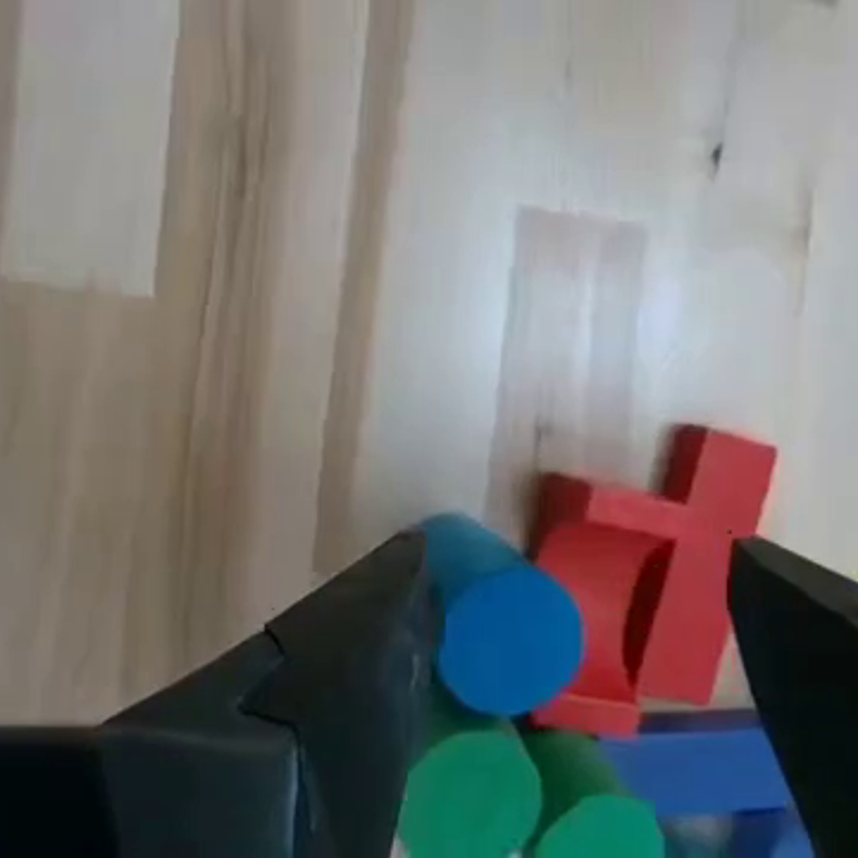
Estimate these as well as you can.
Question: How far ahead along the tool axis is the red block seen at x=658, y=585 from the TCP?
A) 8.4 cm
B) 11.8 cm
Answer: A) 8.4 cm

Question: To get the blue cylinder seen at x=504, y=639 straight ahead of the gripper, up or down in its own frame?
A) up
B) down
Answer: B) down

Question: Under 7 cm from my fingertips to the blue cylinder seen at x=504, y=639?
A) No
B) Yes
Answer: B) Yes

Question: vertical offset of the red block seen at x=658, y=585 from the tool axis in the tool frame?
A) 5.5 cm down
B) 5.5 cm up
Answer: A) 5.5 cm down

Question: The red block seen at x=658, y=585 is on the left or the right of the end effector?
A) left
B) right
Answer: B) right

